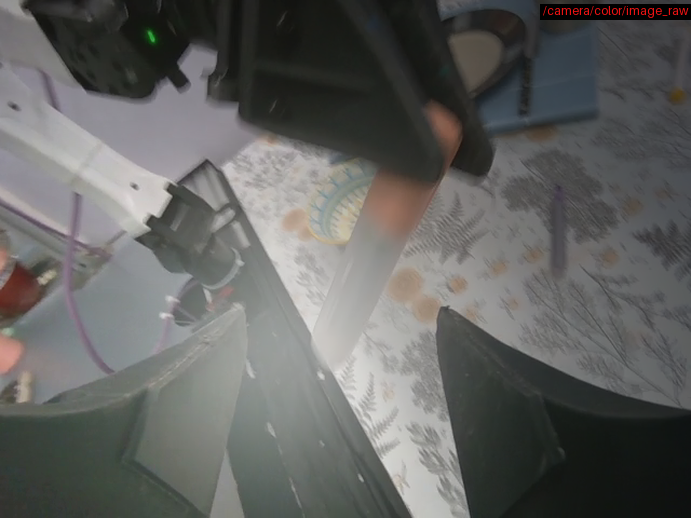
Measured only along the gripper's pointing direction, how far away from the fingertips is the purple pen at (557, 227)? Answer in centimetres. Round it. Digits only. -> 21
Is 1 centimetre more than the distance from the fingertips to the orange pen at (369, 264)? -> No.
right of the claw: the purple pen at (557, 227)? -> Yes.
